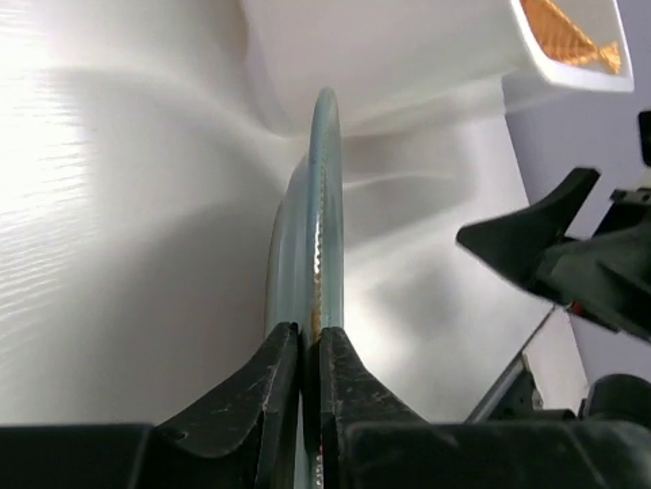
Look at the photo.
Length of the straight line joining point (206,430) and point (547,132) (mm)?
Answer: 712mm
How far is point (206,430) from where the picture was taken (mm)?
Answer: 75mm
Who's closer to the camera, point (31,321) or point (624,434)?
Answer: point (624,434)
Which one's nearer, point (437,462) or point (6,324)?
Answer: point (437,462)
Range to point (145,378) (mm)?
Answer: 237mm
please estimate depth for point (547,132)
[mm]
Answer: 694mm
